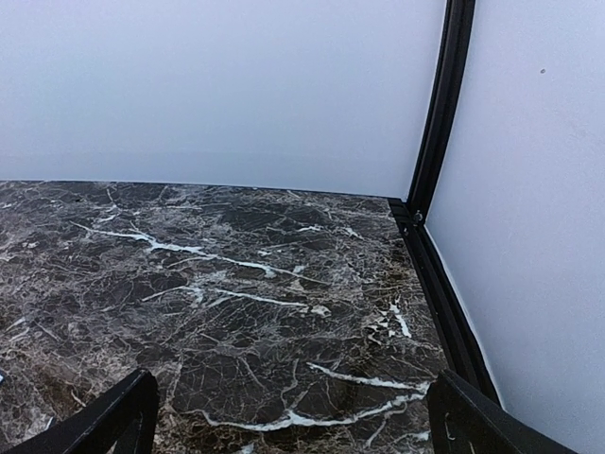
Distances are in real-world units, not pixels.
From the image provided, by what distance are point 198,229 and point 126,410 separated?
0.977ft

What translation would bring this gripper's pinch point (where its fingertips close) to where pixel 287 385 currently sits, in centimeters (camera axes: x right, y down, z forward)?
(-0.5, 6.0, 11.8)

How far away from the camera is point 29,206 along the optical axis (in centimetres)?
37.4

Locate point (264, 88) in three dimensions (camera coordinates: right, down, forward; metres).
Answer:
(-0.040, -0.189, 0.410)

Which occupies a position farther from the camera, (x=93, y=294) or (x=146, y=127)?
(x=146, y=127)

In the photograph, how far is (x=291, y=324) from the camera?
259 millimetres

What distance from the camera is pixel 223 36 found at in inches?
14.56

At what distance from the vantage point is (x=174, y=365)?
8.48 inches

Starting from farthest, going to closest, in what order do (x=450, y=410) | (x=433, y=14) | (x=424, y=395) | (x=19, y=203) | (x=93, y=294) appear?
1. (x=19, y=203)
2. (x=433, y=14)
3. (x=93, y=294)
4. (x=424, y=395)
5. (x=450, y=410)

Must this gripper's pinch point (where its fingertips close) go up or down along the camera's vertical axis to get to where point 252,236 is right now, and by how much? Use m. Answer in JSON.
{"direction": "up", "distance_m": 0.042}

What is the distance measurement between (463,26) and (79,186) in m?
0.60

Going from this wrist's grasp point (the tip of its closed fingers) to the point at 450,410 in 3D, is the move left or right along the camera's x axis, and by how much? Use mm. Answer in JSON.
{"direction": "right", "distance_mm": 47}

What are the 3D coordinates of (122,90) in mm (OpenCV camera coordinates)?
(-253, -203, 404)

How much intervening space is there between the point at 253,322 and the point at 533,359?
9.66 inches

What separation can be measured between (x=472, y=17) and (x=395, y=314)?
0.38m

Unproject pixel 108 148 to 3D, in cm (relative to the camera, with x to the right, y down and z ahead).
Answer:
(-29.7, -12.8, 45.0)

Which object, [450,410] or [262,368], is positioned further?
[262,368]

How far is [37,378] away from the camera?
0.18 metres

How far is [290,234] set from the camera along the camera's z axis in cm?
36.5

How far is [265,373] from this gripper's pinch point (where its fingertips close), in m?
0.14

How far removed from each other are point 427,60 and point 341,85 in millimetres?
129

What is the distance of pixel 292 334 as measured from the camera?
25.1 centimetres

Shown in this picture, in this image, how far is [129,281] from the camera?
282 mm

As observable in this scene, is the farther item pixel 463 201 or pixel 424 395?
pixel 463 201

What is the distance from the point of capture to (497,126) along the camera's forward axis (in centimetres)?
29.5

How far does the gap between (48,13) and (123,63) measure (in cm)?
17.5

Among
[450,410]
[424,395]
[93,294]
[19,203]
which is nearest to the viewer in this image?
[450,410]
